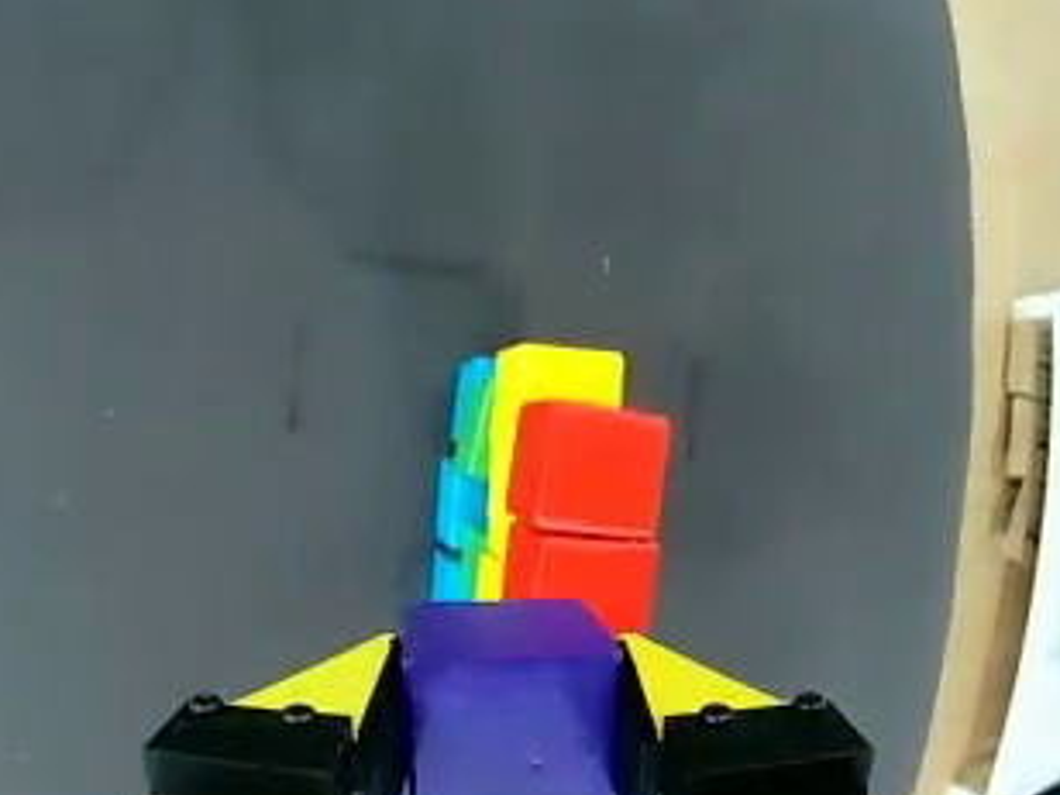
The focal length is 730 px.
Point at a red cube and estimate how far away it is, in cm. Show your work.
Position in the image: (586, 459)
Edges: (579, 532), (598, 407)
Apparent size = sqrt((598 - 579)**2 + (532 - 407)**2) = 126 px
True size ~ 3.0 cm
Depth = focal length * true size / apparent size = 730 * 3.0 / 126 = 17.4 cm
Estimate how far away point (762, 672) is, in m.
0.31
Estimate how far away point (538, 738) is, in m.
0.10
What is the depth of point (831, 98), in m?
0.34
